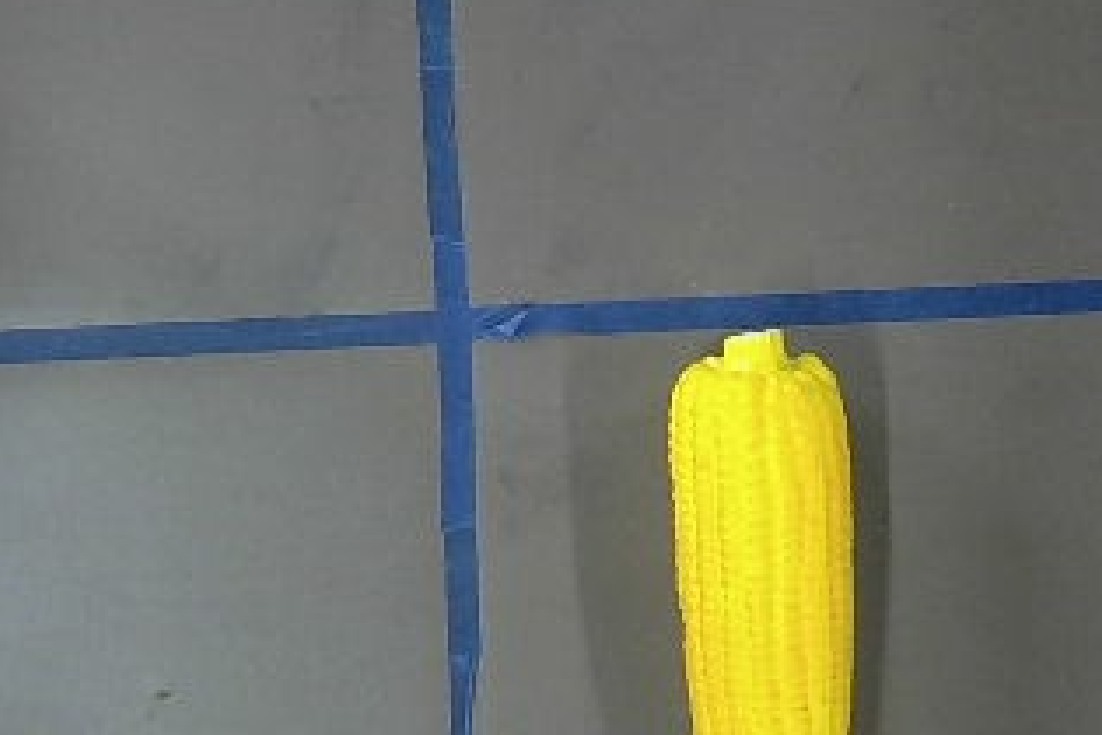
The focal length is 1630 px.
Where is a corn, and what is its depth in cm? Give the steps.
Location: (757, 421)
Opposite edges: (688, 651), (852, 640)
Span in pixels = sqrt((852 - 688)^2 + (651 - 640)^2) = 164 px
Physical span ≈ 4.7 cm
Depth = focal length * physical span / span in pixels = 1630 * 4.7 / 164 = 46.7 cm
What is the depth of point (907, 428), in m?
0.49
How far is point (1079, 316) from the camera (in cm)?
48.9
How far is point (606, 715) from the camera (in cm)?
49.9
